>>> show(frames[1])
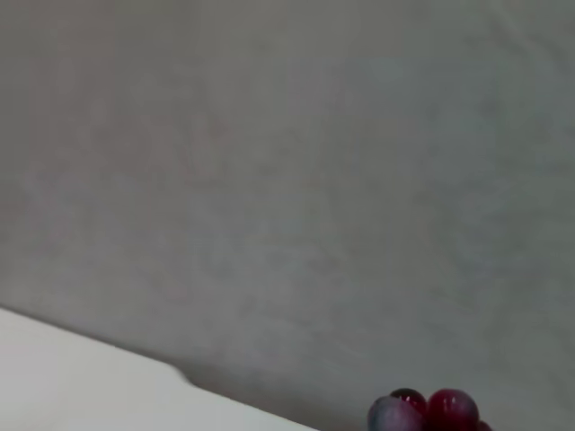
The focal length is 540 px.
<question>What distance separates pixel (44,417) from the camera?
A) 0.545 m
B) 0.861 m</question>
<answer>A</answer>
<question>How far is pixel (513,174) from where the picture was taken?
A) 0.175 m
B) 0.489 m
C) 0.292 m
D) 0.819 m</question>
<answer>B</answer>
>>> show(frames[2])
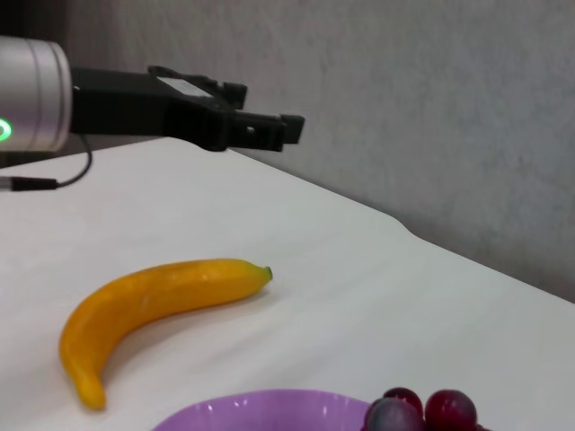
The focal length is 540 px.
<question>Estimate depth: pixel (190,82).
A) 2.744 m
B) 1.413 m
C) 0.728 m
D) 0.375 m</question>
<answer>D</answer>
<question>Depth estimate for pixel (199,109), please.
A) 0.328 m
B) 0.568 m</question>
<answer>A</answer>
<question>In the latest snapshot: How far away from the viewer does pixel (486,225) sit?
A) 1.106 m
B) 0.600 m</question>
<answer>B</answer>
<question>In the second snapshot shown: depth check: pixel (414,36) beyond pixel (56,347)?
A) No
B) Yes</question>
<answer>B</answer>
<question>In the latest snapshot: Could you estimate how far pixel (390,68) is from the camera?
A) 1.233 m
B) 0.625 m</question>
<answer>B</answer>
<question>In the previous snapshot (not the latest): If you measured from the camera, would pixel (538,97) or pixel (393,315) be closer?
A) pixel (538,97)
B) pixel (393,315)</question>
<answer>A</answer>
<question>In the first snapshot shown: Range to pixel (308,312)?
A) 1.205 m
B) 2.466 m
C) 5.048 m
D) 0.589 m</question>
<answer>D</answer>
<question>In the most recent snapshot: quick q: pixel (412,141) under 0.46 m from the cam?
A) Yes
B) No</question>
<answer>B</answer>
